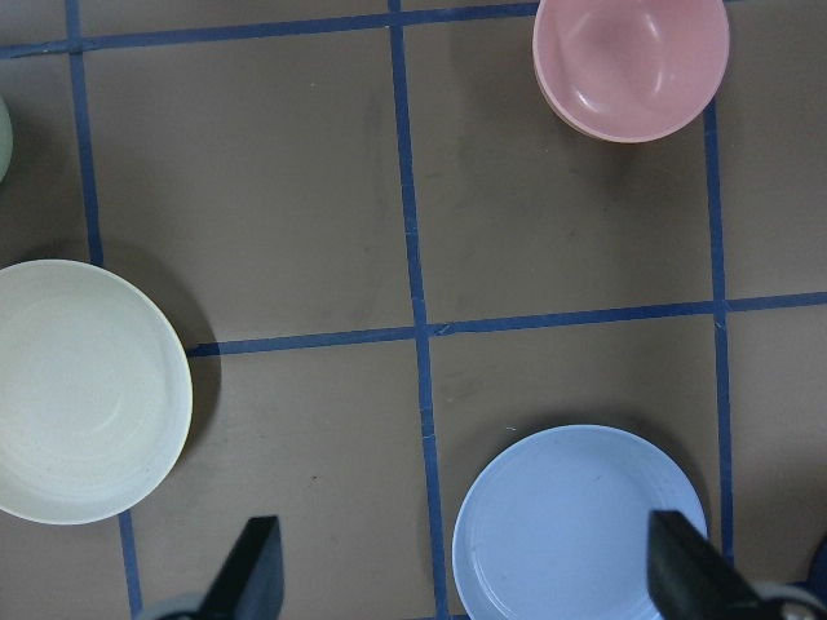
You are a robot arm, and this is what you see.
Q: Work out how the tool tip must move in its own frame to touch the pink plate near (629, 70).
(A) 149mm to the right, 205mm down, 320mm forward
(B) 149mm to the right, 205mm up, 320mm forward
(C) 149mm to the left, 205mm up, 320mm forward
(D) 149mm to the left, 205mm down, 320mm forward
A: (B)
